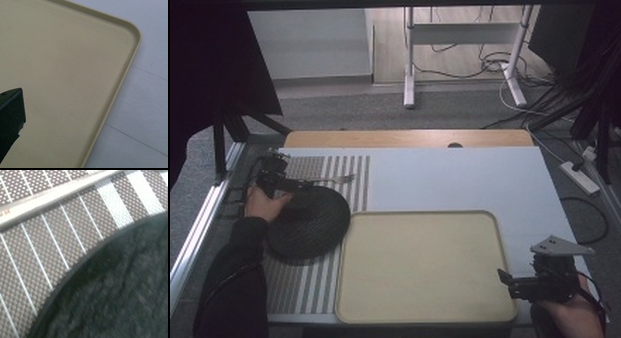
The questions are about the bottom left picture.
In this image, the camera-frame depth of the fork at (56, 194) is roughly 14.1 centimeters.
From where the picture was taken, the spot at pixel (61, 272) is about 13.1 centimeters away.
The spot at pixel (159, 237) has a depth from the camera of 12.6 centimeters.
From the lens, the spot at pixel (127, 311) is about 12.1 centimeters away.
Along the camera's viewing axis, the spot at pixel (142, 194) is 15.5 centimeters out.
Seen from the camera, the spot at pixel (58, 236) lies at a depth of 13.6 centimeters.
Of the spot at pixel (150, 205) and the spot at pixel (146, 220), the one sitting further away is the spot at pixel (150, 205).
